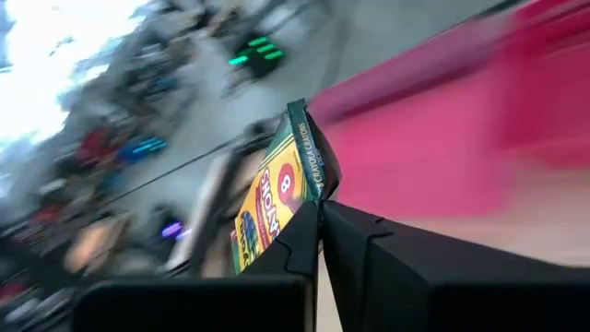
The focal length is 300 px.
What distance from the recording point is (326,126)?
51.2 cm

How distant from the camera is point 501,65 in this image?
310 mm

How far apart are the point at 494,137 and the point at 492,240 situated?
0.10 meters

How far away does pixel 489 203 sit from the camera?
10.22 inches

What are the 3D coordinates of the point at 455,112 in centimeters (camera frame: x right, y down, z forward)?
(18.1, -5.9, 33.1)

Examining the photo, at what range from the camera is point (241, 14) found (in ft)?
10.05

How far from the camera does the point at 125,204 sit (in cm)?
349.9

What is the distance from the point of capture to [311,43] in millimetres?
3068

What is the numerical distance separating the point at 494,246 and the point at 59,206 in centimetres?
445.2

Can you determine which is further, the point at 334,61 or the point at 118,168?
the point at 118,168

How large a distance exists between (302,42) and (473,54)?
3097mm

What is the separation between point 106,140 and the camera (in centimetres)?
372.1

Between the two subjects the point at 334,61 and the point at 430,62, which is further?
the point at 334,61

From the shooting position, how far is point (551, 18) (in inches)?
10.36

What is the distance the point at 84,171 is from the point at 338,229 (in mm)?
4467

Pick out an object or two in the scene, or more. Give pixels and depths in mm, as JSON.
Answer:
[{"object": "crayon box", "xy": [277, 189], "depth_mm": 135}]

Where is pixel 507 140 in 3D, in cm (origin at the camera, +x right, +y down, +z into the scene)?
(19.7, -2.2, 27.2)

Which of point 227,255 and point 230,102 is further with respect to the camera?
point 230,102
